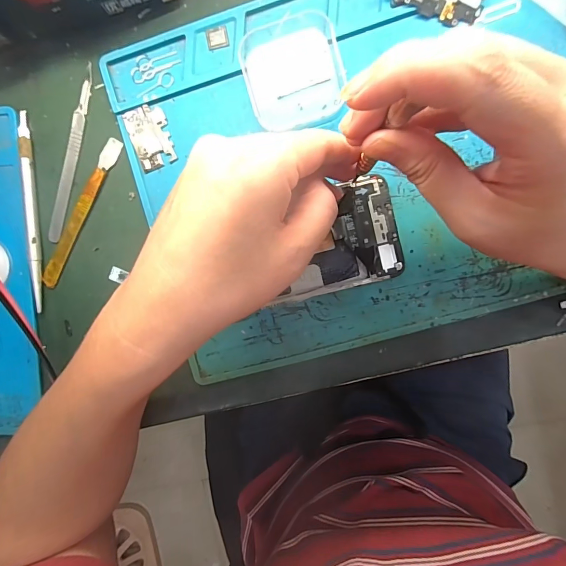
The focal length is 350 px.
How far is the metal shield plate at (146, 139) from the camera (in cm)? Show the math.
Edge pixels: (139, 107), (163, 166)
Real size across the view ≈ 4.6 cm
Size in pixels = √((163 − 139)² + (166 − 107)²) = 64 px
Depth = focal length × real size / size in pixels = 350 × 4.6 / 64 = 25.2 cm
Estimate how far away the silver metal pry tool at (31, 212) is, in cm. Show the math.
Edge pixels: (21, 110), (40, 313)
Real size across the view ≈ 15.2 cm
Size in pixels = √((40 − 21)² + (313 − 110)²) = 204 px
Depth = focal length × real size / size in pixels = 350 × 15.2 / 204 = 26.1 cm
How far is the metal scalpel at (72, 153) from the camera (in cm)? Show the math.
Edge pixels: (91, 62), (54, 242)
Real size across the view ≈ 13.6 cm
Size in pixels = √((91 − 54)² + (242 − 62)²) = 184 px
Depth = focal length × real size / size in pixels = 350 × 13.6 / 184 = 25.9 cm
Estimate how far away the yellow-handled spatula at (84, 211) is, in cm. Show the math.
Edge pixels: (117, 139), (45, 287)
Real size across the view ≈ 12.2 cm
Size in pixels = √((117 − 45)² + (287 − 139)²) = 165 px
Depth = focal length × real size / size in pixels = 350 × 12.2 / 165 = 25.9 cm
